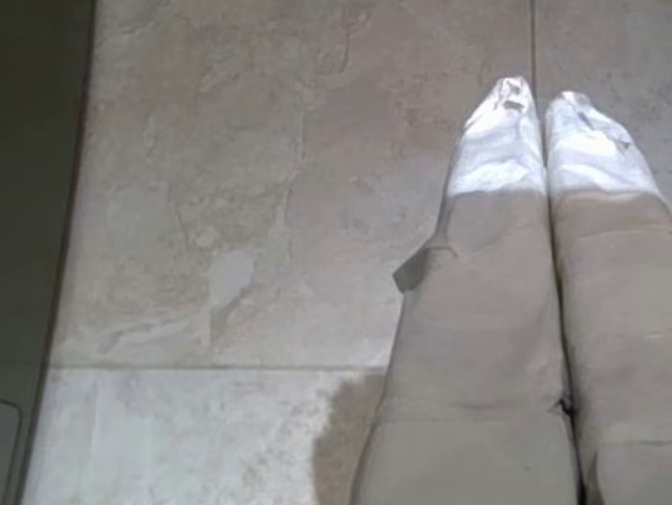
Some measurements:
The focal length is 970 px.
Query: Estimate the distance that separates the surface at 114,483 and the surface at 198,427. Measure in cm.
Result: ~8cm
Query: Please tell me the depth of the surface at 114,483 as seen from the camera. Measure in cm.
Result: ~81cm
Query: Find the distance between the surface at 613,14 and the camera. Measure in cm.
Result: ~81cm
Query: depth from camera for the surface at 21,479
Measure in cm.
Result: ~78cm
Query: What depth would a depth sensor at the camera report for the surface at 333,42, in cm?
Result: ~87cm
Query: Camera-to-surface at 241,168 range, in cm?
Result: ~85cm
